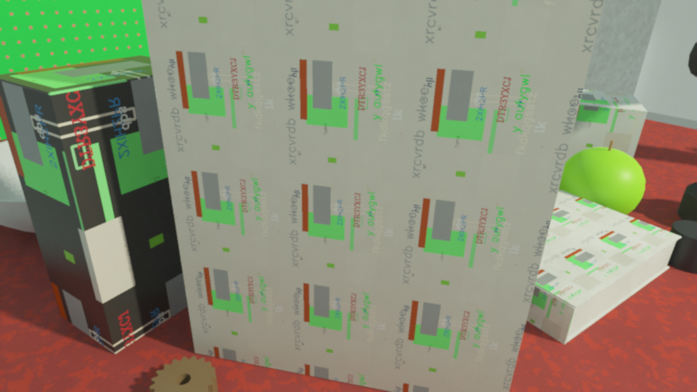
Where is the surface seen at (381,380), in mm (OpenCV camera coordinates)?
(20, 109, 276)

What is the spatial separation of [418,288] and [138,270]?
17.8 centimetres

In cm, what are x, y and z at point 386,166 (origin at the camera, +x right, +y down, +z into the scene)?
(1.8, -1.4, 21.8)

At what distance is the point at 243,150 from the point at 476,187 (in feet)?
0.37

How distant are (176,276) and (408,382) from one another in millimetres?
172

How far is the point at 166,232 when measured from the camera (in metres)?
0.31

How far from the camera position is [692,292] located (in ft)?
1.24

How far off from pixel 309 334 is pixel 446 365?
80 mm

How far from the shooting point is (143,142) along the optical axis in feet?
0.91

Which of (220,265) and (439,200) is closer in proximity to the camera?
(439,200)

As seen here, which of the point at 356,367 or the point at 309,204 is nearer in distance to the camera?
the point at 309,204

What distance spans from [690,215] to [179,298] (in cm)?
48.9

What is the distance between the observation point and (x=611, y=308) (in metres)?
0.35

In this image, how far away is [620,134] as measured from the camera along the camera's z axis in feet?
1.82

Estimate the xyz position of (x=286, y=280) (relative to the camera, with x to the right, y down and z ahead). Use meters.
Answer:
(-0.034, 0.047, 0.259)

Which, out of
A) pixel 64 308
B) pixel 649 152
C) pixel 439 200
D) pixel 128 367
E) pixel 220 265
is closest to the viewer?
pixel 439 200

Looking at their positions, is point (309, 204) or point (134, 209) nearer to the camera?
point (309, 204)

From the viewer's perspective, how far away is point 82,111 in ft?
0.79

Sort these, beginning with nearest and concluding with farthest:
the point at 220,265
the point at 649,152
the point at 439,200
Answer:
the point at 439,200 → the point at 220,265 → the point at 649,152

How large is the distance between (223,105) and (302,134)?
4.1 centimetres

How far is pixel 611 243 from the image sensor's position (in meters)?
0.38

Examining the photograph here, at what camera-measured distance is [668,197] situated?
0.54 meters

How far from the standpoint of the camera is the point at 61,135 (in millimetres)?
235
